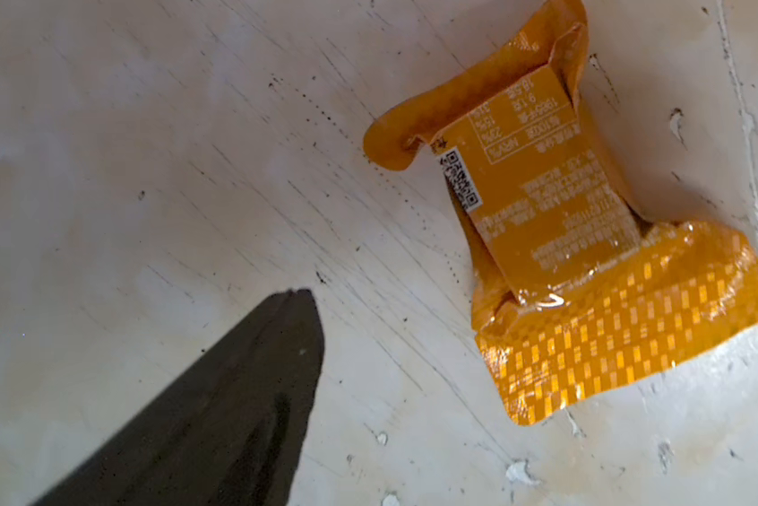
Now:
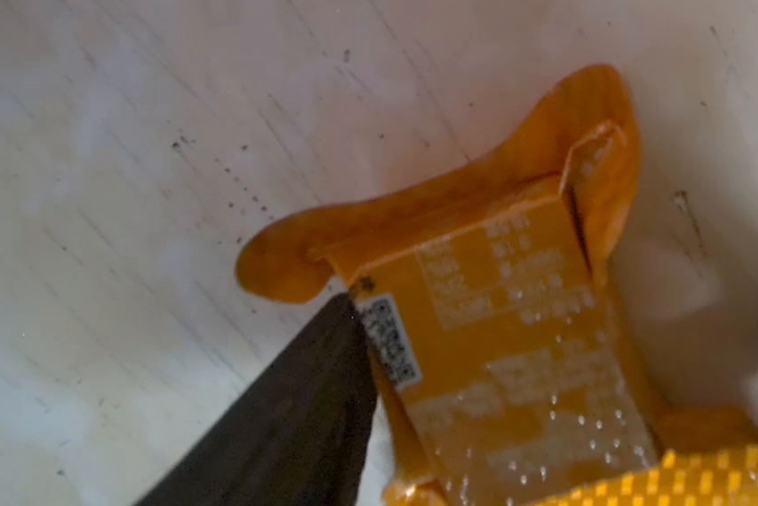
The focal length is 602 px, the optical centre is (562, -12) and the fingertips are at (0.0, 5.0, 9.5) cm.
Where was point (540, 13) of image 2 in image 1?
out of view
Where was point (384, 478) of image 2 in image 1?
[469, 301]
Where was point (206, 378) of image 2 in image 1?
[299, 254]
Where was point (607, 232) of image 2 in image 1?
[575, 82]
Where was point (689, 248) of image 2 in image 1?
[606, 93]
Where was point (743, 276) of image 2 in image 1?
[644, 106]
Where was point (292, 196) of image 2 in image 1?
[346, 105]
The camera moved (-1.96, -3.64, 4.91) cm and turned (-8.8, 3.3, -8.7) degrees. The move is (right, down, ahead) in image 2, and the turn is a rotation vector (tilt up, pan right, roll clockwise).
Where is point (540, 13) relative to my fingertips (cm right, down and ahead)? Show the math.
Same point in image 1: out of view, so can't triangulate
Estimated depth ≈ 9.0 cm
Right of the camera = (x − centre x) × depth / focal length = (540 − 562) × 9.0 / 602 = -0.3 cm
Down from the camera = (y − centre y) × depth / focal length = (13 − (-12)) × 9.0 / 602 = 0.4 cm
Offset = (right, down, depth) − fingertips = (-0.3, 0.4, 9.0) − (0.0, 5.0, 9.5) = (-0.3, -4.6, -0.5) cm
Between the fingers? no
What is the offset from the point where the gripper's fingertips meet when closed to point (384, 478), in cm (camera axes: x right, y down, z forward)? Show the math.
Same point in image 1: (469, 301)
Lens distortion: small
Without the rotation = (469, 301) rotated by (8.8, -3.3, 8.7) degrees = (403, 176)
Parallax in y = 176 − 478 = -302 px
Pixels from centre = 176 − (-12) = 188 px
Depth = (focal length × move down − pixels from centre × move ahead) / parallax = (602 × (-3.64) − 188 × 4.91) / (-302) = (-2191.28 − 923.08) / (-302) = -3114.36 / (-302) = 10.3 cm
Right of the camera ≈ -3.1 cm
Down from the camera ≈ 7.9 cm
Offset = (right, down, depth) − fingertips = (-3.1, 7.9, 10.3) − (0.0, 5.0, 9.5) = (-3.1, 2.9, 0.8) cm
Between the fingers? no
